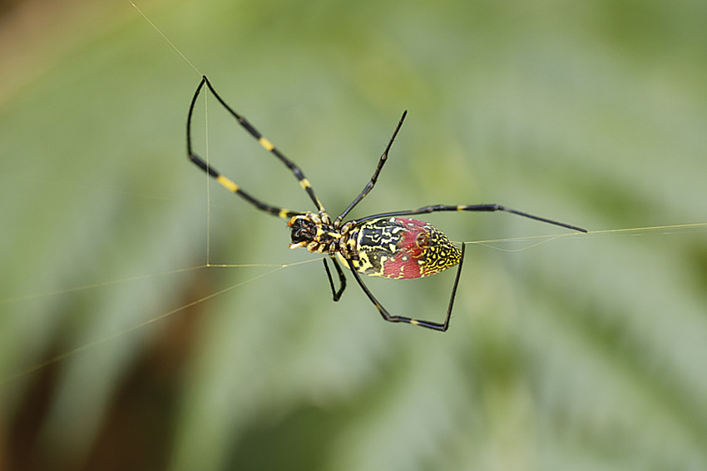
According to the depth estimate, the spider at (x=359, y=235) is 6.1 inches from the camera.
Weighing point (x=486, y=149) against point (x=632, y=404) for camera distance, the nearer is point (x=632, y=404).
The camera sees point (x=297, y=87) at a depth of 7.2 inches.
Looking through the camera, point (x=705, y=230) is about 5.9 inches away.
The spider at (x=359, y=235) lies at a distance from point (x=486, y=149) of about 1.5 inches.
